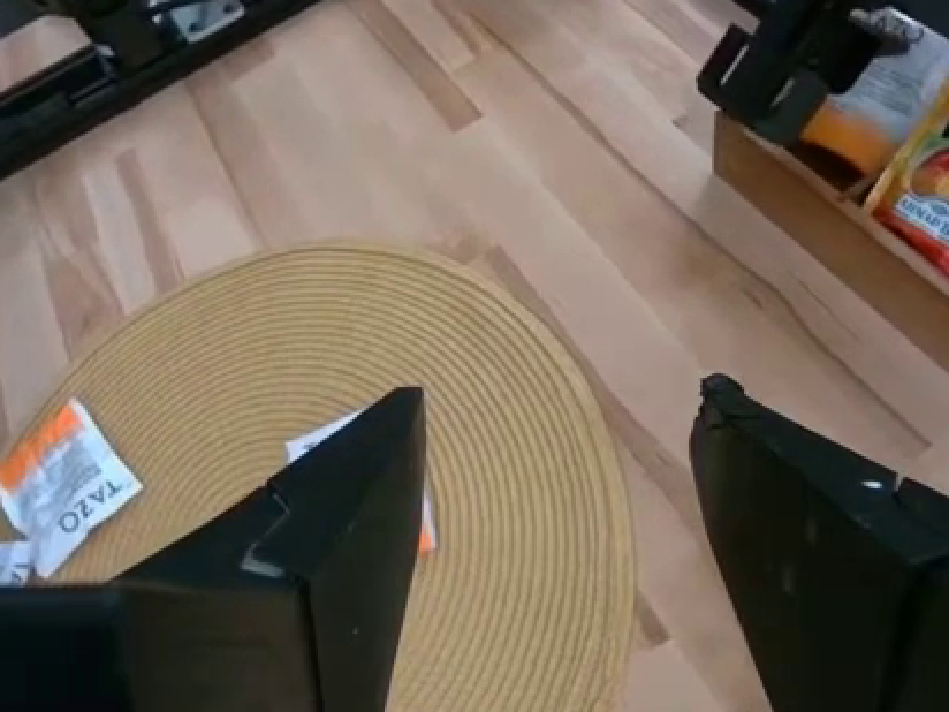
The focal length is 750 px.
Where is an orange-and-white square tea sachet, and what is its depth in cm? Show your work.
Position in the image: (61, 480)
Edge pixels: (14, 524), (112, 447)
Span in the image = √((112 − 14)² + (524 − 447)²) = 125 px
Actual span ≈ 6.4 cm
Distance = focal length × actual span ÷ span in the image = 750 × 6.4 ÷ 125 = 38.4 cm
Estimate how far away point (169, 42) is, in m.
0.572
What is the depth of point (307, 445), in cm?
39.0
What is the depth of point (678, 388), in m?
0.371
